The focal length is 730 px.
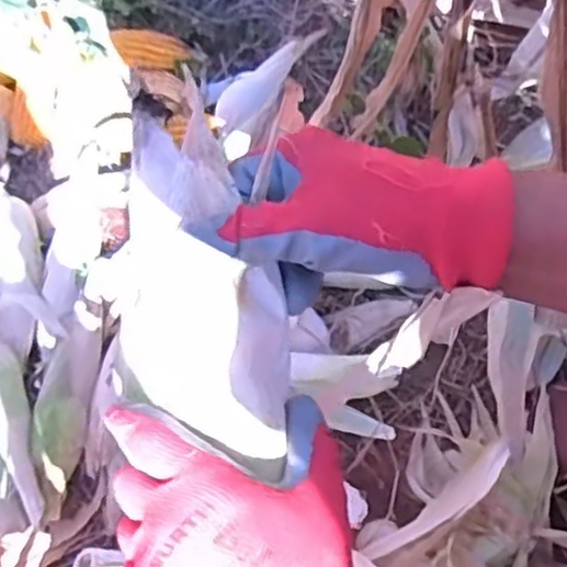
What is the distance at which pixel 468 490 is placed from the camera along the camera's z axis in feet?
2.073

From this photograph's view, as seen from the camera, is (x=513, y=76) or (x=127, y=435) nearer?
(x=127, y=435)

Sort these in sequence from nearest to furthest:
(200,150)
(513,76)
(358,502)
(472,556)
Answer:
(200,150)
(472,556)
(358,502)
(513,76)

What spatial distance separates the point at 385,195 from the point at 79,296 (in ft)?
1.949

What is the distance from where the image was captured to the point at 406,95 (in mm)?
905

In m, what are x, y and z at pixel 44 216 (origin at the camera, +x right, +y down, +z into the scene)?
(-0.286, -0.078, 0.931)

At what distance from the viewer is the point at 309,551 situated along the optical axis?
10.93 inches

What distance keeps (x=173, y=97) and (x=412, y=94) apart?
32.6cm

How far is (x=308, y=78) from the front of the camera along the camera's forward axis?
0.930m

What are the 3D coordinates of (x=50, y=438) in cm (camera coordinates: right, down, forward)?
(-23.0, 15.6, 74.7)

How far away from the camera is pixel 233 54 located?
1001 mm

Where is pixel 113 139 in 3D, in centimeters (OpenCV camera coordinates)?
(-21.8, -18.4, 100.0)

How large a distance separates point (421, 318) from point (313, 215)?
0.252ft

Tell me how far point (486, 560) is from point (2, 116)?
0.833 metres

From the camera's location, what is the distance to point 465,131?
828mm

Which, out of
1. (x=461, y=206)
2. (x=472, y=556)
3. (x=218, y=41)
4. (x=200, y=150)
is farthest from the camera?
(x=218, y=41)

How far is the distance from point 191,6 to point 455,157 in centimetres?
43.1

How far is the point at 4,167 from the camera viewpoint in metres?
1.037

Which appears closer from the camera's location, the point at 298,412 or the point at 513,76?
the point at 298,412

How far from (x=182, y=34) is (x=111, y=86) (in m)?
0.119

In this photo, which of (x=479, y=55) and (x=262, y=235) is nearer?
(x=262, y=235)

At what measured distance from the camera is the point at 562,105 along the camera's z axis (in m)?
0.575

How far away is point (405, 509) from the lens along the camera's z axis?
70.8cm
